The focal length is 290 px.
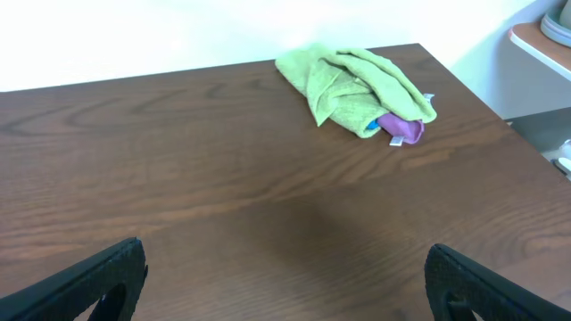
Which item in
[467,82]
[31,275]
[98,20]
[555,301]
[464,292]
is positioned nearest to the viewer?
[464,292]

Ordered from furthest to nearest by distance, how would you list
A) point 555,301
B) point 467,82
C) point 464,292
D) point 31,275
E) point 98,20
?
1. point 467,82
2. point 98,20
3. point 555,301
4. point 31,275
5. point 464,292

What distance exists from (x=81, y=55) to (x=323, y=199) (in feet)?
1.733

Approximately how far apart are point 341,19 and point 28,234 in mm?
679

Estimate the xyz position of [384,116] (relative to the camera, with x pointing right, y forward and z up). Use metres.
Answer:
(0.173, 0.495, 0.073)

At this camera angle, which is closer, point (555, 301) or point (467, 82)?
point (555, 301)

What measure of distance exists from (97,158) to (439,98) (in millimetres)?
644

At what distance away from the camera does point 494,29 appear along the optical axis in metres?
0.816

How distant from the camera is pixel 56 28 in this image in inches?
19.86

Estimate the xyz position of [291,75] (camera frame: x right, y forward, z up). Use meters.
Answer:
(0.017, 0.589, 0.170)

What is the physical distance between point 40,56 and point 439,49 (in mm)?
942

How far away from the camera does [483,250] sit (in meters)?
0.395

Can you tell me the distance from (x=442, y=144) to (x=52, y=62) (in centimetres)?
74.1

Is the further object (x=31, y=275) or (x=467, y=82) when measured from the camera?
(x=467, y=82)

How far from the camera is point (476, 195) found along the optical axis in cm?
45.1

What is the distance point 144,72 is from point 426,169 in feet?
1.911

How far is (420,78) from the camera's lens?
0.641m

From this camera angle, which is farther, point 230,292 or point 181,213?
point 181,213

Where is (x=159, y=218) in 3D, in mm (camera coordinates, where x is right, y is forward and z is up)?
(-169, 393, -80)

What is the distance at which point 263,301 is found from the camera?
33.7 cm

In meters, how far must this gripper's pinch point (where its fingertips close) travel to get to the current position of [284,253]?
0.292

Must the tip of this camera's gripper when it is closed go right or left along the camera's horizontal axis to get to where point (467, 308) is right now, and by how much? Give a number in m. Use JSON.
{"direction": "right", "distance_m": 0.051}

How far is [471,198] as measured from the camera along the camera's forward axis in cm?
44.7

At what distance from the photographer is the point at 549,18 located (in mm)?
746

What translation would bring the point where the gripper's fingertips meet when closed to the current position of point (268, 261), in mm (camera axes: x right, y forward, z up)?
(-18, 271, -95)

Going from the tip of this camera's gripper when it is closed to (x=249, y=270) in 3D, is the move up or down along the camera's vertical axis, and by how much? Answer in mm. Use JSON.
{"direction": "down", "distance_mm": 103}

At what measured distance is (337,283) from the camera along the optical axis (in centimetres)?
35.5
